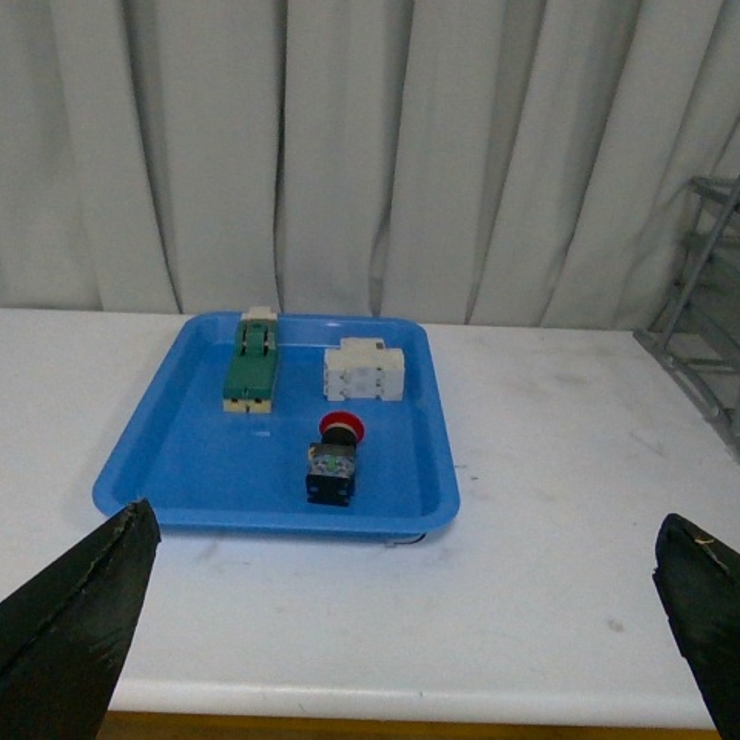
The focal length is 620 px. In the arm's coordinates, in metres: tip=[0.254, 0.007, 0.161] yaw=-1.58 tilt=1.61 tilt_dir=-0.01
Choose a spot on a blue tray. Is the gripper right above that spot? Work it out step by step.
Blue tray: pixel (211, 469)
Where the gripper would land: below the picture
Error right in the picture ≈ -0.105 m
Error up in the picture ≈ 0.331 m
Picture right, in the arm's axes = (cos(yaw), sin(yaw)) = (cos(-1.58), sin(-1.58)) = (-0.009, -1.000)
Picture up, in the arm's axes = (-sin(yaw), cos(yaw)) = (1.000, -0.009)
Move = error right × picture right + error up × picture up = -0.105 × (-0.009, -1.000) + 0.331 × (1.000, -0.009) = (0.332, 0.102) m
New position = tip + move = (0.254, 0.007) + (0.332, 0.102) = (0.586, 0.109) m
Distance to move = √(0.332² + 0.102²) = 0.347 m
Lined up (within 0.02 m)? 0.347 ≥ 0.02, so no
